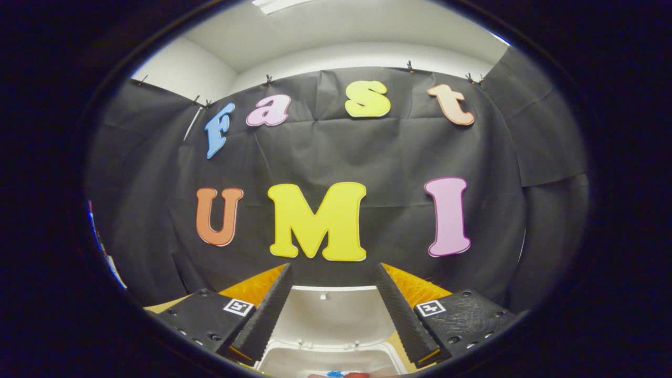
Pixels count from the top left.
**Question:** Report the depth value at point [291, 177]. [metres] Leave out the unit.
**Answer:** 0.586

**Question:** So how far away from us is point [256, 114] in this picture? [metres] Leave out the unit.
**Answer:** 0.660

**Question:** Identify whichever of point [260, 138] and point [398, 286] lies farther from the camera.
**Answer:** point [260, 138]

